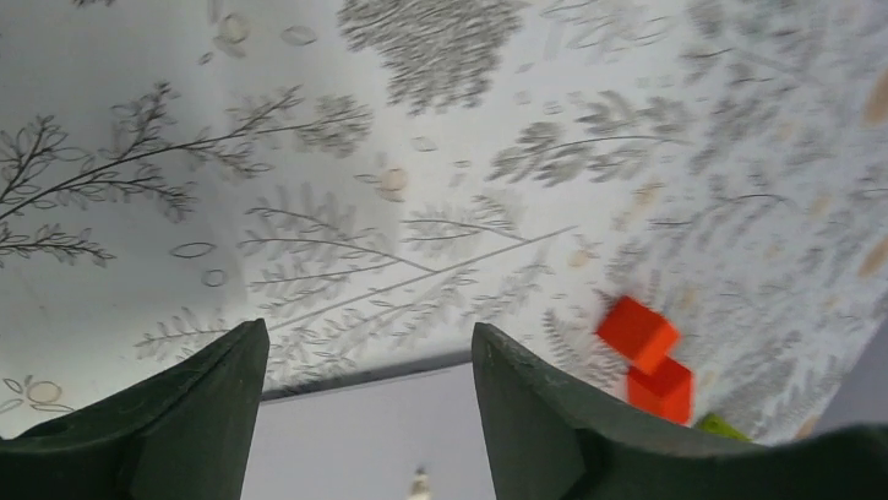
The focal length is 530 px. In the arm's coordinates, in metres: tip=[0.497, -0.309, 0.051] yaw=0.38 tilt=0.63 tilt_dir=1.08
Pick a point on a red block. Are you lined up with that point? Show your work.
Red block: at (663, 390)
Going straight down, the gripper lands at: (325, 290)
Offset right in the image ~ 0.184 m
Offset up in the image ~ -0.103 m
Image right, in the arm's axes = (cos(yaw), sin(yaw)) = (cos(0.38), sin(0.38)) = (0.929, 0.371)
Image up, in the arm's axes = (-sin(yaw), cos(yaw)) = (-0.371, 0.929)
Move = offset right * image right + offset up * image up = 0.184 * (0.929, 0.371) + (-0.103) * (-0.371, 0.929) = (0.209, -0.027) m
Target = tip + move = (0.497, -0.309) + (0.209, -0.027) = (0.706, -0.336) m
Length of the move = sqrt(0.209**2 + (-0.027)**2) = 0.211 m
Lined up (within 0.02 m)? 0.211 >= 0.02, so no
